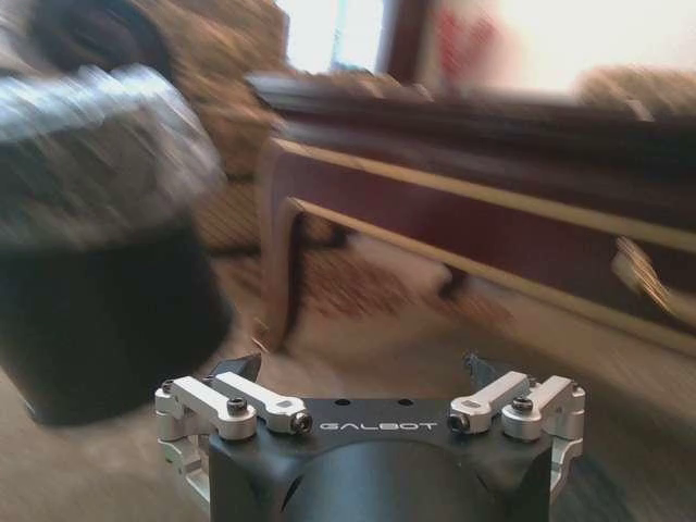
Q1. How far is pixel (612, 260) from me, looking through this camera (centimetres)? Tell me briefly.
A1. Pixel (612, 260) sits 39.8 centimetres from the camera.

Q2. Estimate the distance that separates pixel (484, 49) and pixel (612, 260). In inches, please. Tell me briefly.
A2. The Euclidean distance from pixel (484, 49) to pixel (612, 260) measures 97.6 inches.

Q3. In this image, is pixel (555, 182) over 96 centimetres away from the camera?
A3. No.

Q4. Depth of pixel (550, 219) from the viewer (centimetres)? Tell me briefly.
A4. Pixel (550, 219) is at a depth of 43.2 centimetres.

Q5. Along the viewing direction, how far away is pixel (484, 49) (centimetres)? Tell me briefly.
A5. The distance from the camera to pixel (484, 49) is 246.2 centimetres.

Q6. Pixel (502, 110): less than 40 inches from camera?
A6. Yes.

